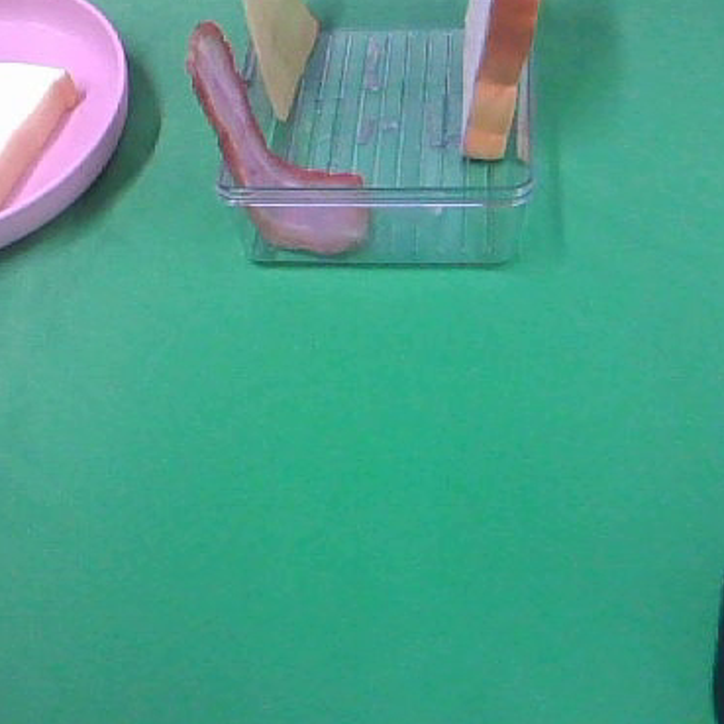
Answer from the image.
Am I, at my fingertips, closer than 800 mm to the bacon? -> Yes
